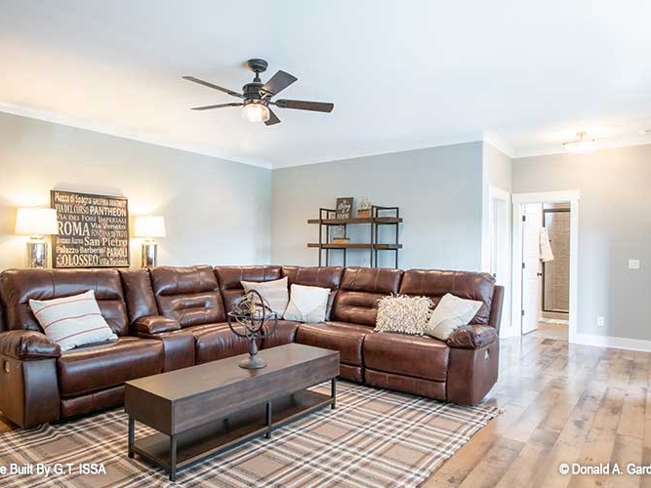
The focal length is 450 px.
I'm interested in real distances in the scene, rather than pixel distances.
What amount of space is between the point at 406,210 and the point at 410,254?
596 millimetres

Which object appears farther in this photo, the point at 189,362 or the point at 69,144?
the point at 69,144

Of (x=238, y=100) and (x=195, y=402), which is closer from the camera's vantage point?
(x=195, y=402)

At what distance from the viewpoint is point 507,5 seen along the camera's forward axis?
253 cm

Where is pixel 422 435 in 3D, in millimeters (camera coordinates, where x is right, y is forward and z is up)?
(630, 2893, -1248)

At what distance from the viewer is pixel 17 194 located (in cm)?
467

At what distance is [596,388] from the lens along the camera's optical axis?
3889 mm

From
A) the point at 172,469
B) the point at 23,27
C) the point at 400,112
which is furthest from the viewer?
the point at 400,112

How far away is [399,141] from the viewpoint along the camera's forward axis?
5.84m

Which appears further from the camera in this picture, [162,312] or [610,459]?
[162,312]

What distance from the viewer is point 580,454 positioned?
2631 millimetres

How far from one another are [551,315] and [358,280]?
5096 mm

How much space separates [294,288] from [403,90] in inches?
90.3

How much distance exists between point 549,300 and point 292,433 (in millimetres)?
6937

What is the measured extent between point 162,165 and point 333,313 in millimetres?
3117

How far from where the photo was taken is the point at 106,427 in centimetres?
300

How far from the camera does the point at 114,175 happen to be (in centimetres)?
544

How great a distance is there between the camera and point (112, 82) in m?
3.93

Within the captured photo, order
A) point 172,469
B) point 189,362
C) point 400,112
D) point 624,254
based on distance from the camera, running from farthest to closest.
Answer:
point 624,254, point 400,112, point 189,362, point 172,469

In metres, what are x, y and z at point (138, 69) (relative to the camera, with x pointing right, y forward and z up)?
(-1.51, 3.63, 1.40)

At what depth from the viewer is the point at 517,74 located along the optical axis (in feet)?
11.6

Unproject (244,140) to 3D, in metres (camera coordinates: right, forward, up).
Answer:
(-1.06, 5.91, 1.37)

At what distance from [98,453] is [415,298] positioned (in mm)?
2706
